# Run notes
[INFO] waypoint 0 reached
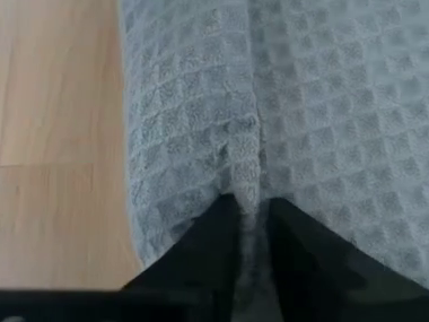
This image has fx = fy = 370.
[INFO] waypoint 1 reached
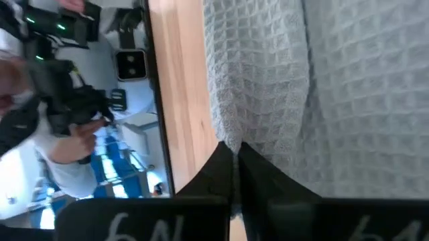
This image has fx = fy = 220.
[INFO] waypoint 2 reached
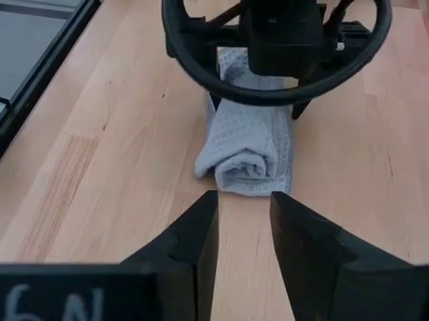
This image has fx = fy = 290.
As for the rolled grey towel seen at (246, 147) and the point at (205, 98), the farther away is the point at (205, 98).
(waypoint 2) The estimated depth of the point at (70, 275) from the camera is 3.4 centimetres.
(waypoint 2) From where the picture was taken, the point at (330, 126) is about 31.8 centimetres away.
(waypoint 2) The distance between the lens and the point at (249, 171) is 27.0 centimetres.
